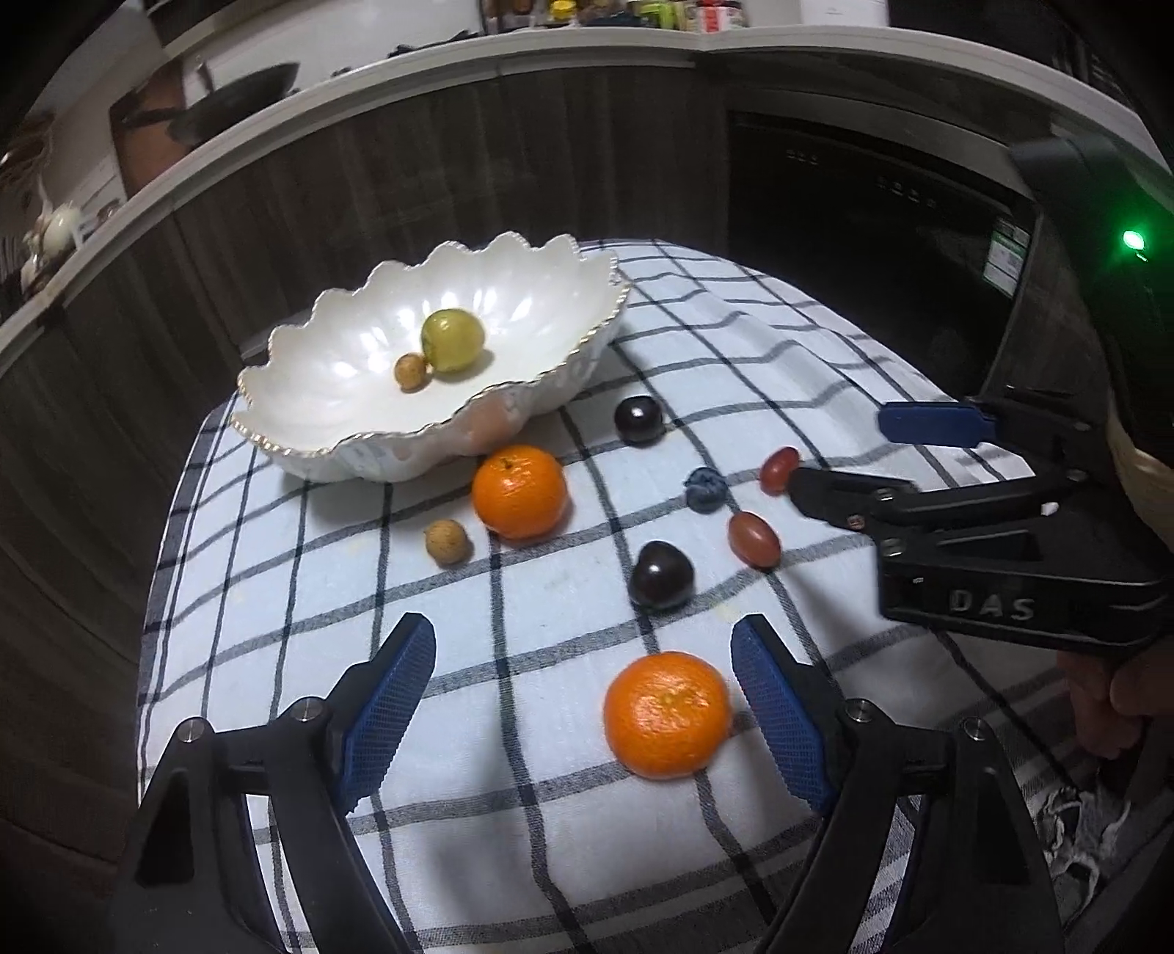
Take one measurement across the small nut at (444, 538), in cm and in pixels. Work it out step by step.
Physical span ≈ 2.2 cm
Opposite edges: (436, 521), (456, 562)
Span in the image = sqrt((456 - 436)^2 + (562 - 521)^2) = 46 px
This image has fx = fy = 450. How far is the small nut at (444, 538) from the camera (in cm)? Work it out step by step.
Depth = focal length * physical span / span in the image = 450 * 2.2 / 46 = 21.5 cm
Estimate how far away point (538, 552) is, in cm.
21.4
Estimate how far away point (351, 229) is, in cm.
57.6
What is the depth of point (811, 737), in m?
0.067
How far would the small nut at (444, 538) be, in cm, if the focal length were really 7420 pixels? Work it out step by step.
Depth = focal length * physical span / span in the image = 7420 * 2.2 / 46 = 354.9 cm
